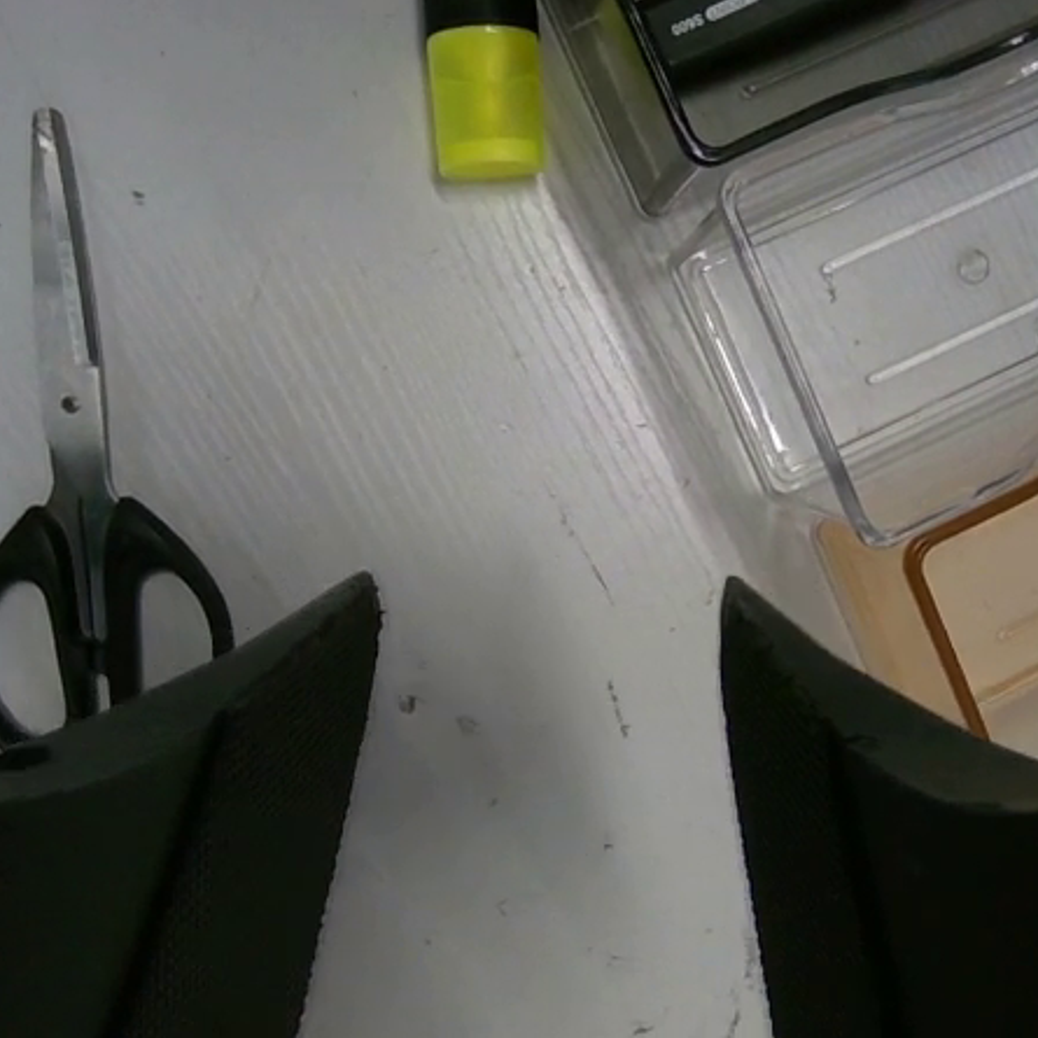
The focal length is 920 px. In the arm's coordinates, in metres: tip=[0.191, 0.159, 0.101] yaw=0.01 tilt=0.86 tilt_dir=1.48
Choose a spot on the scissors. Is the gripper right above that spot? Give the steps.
Scissors: at (89, 544)
Where the gripper would land: (523, 544)
Gap right in the picture ≈ -0.107 m
Gap up in the picture ≈ 0.001 m
Picture right, in the arm's axes = (cos(yaw), sin(yaw)) = (cos(0.01), sin(0.01)) = (1.000, 0.010)
Picture up, in the arm's axes = (-sin(yaw), cos(yaw)) = (-0.010, 1.000)
Move = gap right × picture right + gap up × picture up = -0.107 × (1.000, 0.010) + 0.001 × (-0.010, 1.000) = (-0.107, 0.000) m
Target = tip + move = (0.191, 0.159) + (-0.107, 0.000) = (0.084, 0.159) m
Distance to move = √((-0.107)² + 0.000²) = 0.107 m
Lined up (within 0.02 m)? 0.107 ≥ 0.02, so no
